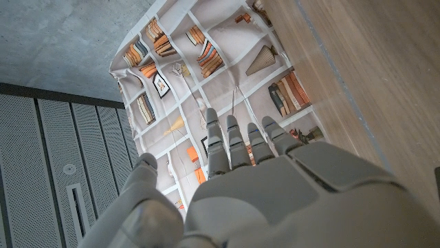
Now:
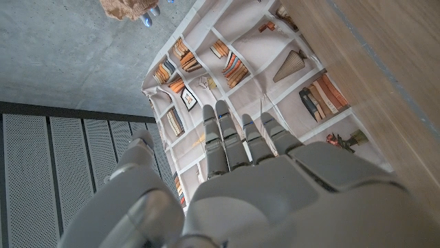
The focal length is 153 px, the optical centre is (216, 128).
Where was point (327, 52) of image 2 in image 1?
[294, 50]
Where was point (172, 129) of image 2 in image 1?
[143, 116]
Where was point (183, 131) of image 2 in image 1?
[154, 119]
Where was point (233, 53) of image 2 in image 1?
[209, 41]
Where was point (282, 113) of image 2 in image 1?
[252, 106]
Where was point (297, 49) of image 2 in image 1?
[269, 44]
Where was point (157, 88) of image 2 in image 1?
[126, 71]
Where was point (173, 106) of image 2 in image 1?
[144, 92]
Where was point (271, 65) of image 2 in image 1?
[244, 58]
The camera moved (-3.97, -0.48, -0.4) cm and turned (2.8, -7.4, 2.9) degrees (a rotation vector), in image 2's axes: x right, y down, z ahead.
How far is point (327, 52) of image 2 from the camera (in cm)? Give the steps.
Same point in image 1: (294, 50)
Lens distortion: small, but non-square pixels can throw off triangulation
Estimated depth ≈ 45.9 cm
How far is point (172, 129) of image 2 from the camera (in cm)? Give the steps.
Same point in image 1: (143, 116)
Lens distortion: small
Corrected for the turn = (143, 116) rotated by (-2.8, 7.4, -2.9) degrees = (166, 127)
Parallax in x = 166 − 172 = -6 px, too small to triangulate
Estimated depth ≈ 91.1 cm
